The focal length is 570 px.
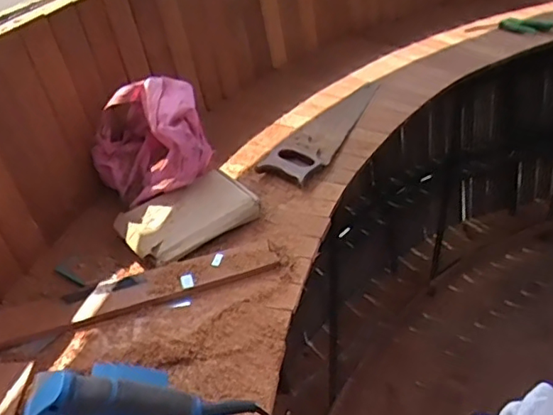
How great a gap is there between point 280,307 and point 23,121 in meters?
0.495

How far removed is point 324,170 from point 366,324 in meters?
0.959

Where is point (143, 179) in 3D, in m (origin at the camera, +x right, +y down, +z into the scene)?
(-0.231, -0.049, 0.989)

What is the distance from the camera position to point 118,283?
82.2 cm

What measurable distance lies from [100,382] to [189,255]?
378 mm

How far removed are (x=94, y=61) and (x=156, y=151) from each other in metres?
0.197

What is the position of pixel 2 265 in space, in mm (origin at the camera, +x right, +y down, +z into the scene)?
(-404, 85, 836)

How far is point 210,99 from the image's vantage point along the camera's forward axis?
4.385 ft

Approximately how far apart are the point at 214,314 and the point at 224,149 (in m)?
0.623

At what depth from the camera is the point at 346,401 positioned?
155.8cm

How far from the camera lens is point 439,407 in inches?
63.81

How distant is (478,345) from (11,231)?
58.38 inches

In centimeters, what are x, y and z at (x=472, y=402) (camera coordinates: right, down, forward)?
(56.2, 55.9, 163.0)

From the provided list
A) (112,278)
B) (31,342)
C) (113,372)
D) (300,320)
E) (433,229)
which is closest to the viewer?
(113,372)

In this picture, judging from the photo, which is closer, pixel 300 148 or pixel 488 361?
pixel 300 148

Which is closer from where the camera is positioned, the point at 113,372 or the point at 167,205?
the point at 113,372

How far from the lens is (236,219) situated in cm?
91.7

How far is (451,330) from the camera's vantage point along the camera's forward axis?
1879mm

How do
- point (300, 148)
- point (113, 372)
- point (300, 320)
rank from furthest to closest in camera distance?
point (300, 320) → point (300, 148) → point (113, 372)

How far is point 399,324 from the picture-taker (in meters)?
1.901

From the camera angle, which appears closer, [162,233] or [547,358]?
[162,233]

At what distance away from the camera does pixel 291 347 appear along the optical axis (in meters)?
1.767

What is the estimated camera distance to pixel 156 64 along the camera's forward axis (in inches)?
46.23
